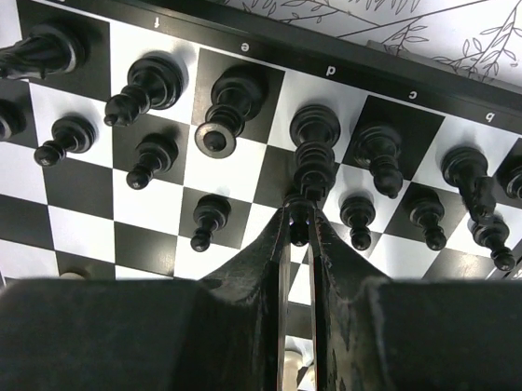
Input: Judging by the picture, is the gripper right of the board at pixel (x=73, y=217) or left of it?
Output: right
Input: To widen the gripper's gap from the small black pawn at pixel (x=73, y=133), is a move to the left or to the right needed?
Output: right
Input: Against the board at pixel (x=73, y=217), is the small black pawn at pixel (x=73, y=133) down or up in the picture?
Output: up
